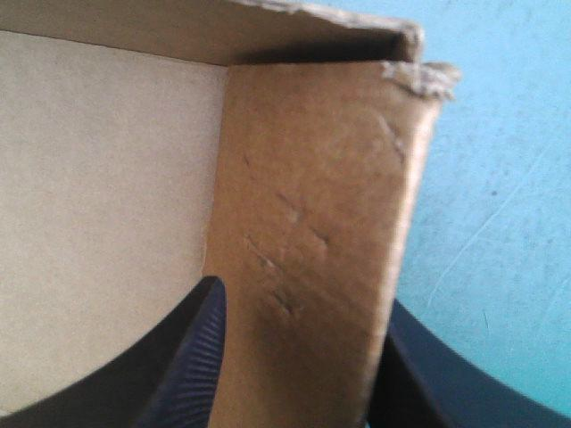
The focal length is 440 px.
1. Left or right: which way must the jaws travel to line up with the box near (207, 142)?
left
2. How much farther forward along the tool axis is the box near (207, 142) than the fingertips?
7.4cm
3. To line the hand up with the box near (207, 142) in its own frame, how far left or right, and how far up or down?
3.3cm to the left / 2.9cm up
